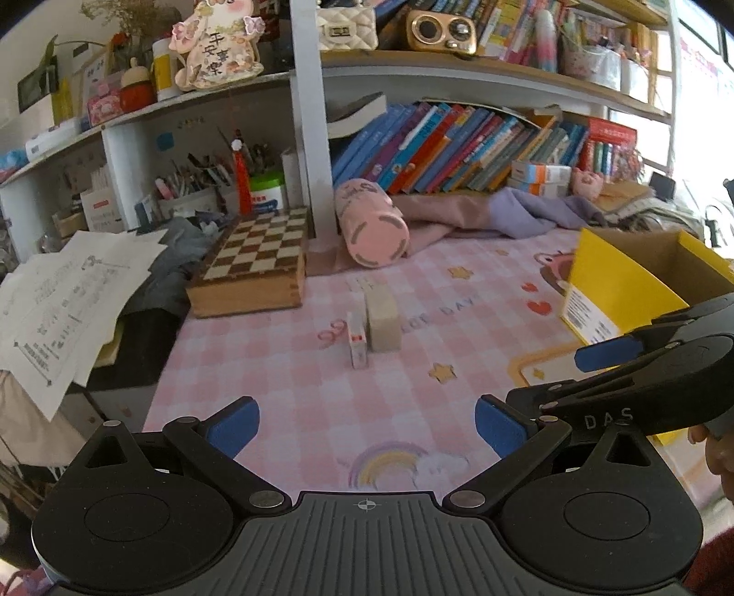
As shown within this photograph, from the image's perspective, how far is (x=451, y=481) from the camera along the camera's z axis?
0.23m

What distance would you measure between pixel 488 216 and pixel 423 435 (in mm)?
425

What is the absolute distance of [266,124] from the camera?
2.349 ft

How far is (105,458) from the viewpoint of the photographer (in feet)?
0.22

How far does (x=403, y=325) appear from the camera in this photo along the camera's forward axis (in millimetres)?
384

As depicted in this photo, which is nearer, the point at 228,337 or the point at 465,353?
the point at 465,353

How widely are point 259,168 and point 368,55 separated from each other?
0.35m

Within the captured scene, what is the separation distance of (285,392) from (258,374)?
1.57 inches

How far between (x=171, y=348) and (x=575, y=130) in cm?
94.7

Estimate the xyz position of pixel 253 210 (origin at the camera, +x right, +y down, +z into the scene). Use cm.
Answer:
(-22.4, -20.5, 61.4)

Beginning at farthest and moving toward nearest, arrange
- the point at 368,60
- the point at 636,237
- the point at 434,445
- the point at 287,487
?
the point at 368,60
the point at 636,237
the point at 434,445
the point at 287,487

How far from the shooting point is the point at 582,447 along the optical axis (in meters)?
0.08

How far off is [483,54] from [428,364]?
0.63 meters

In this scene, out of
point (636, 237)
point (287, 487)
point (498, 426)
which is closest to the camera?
point (498, 426)

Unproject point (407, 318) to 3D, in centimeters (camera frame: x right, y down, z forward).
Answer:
(4.4, 0.3, 39.5)

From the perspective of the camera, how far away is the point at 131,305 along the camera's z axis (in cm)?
37.8

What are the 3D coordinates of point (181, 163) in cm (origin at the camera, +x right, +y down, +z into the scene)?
(-42.7, -34.8, 64.3)

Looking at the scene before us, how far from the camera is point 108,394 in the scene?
0.34 meters

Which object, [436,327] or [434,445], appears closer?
[434,445]

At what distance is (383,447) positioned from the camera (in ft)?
0.84

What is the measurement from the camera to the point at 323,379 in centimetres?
32.1

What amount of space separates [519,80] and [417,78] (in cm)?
25.4

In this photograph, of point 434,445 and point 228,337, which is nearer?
point 434,445
